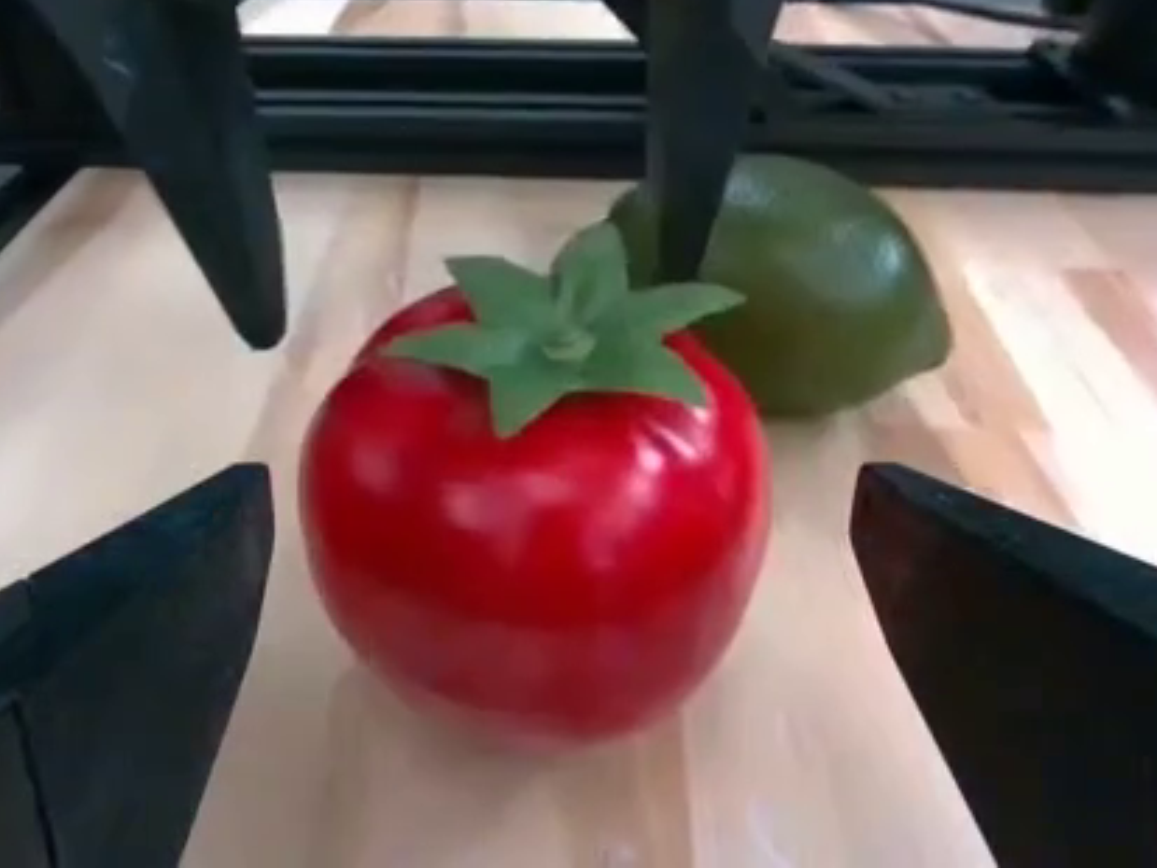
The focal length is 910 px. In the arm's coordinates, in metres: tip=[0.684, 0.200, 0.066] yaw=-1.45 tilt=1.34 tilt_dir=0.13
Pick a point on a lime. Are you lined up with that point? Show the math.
Lime: pixel (799, 278)
Spot straight below the gripper: (586, 512)
Error right in the picture ≈ 0.048 m
Error up in the picture ≈ 0.078 m
Picture right, in the arm's axes = (cos(yaw), sin(yaw)) = (cos(-1.45), sin(-1.45)) = (0.121, -0.993)
Picture up, in the arm's axes = (-sin(yaw), cos(yaw)) = (0.993, 0.121)
Move = error right · picture right + error up · picture up = 0.048 · (0.121, -0.993) + 0.078 · (0.993, 0.121) = (0.083, -0.038) m
New position = tip + move = (0.684, 0.200) + (0.083, -0.038) = (0.767, 0.162) m
Distance to move = √(0.083² + (-0.038)²) = 0.091 m
Lined up (within 0.02 m)? 0.091 ≥ 0.02, so no
